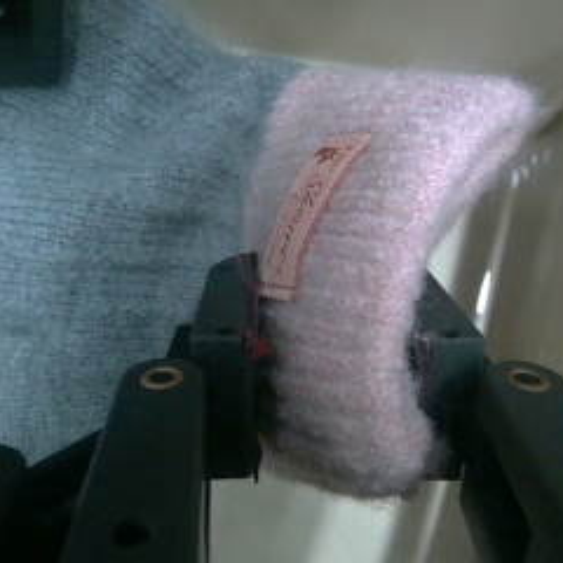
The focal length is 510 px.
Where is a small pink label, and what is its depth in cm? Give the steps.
Location: (324, 170)
Edge pixels: (265, 297), (345, 135)
Size in the image = √((345 − 265)² + (297 − 135)²) = 181 px
Physical size ≈ 3.4 cm
Depth = focal length × physical size / size in the image = 510 × 3.4 / 181 = 9.6 cm
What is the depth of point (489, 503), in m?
0.070
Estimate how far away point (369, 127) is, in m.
0.095
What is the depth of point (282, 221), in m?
0.095
